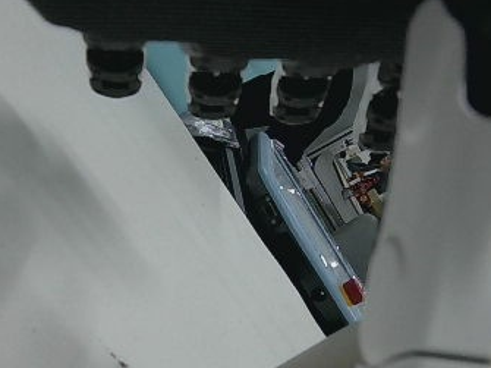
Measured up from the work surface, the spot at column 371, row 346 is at 11 centimeters.
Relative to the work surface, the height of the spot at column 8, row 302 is 0 centimeters.
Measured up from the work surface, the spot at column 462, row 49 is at 13 centimeters.
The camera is 12 centimeters above the work surface.
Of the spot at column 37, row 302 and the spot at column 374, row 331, the spot at column 37, row 302 is lower.
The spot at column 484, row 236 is 12 centimeters above the work surface.
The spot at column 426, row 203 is 12 centimeters above the work surface.
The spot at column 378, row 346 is 11 centimeters above the work surface.
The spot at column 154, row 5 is 10 centimeters above the work surface.
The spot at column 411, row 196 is 12 centimeters above the work surface.
